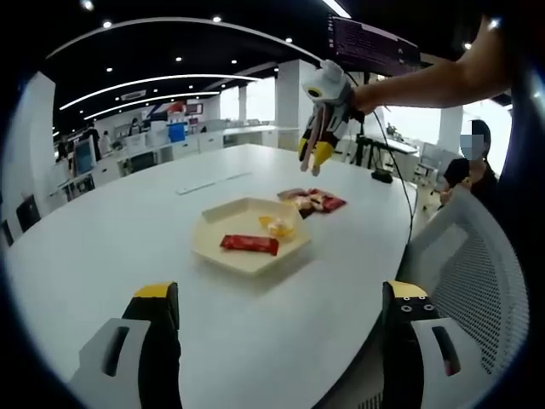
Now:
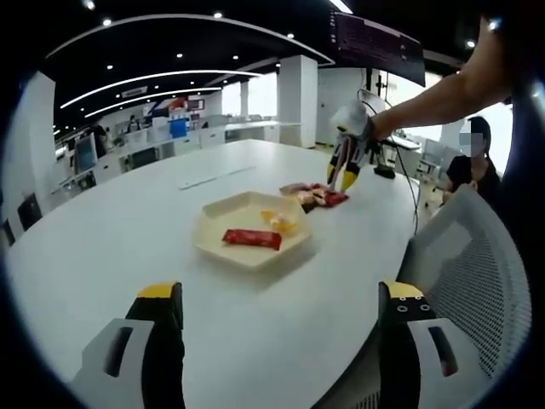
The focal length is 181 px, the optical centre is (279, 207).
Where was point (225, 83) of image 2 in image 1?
[223, 87]
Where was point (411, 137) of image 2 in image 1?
[409, 141]
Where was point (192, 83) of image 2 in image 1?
[190, 87]
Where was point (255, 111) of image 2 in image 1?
[253, 115]
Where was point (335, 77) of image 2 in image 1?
hidden
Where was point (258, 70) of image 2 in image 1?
[256, 74]
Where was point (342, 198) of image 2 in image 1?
[340, 203]
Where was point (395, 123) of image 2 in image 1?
moved
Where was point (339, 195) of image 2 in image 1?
[336, 200]
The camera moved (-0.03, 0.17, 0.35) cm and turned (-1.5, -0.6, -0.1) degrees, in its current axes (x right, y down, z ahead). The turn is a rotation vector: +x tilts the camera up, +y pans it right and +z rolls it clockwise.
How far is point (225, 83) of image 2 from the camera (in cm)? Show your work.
In image 1: (223, 87)
Lens distortion: too large to triangulate
Estimated depth ≈ 506.1 cm
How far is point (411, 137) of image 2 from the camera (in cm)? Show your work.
In image 1: (409, 141)
Lens distortion: too large to triangulate
Estimated depth ≈ 292.4 cm
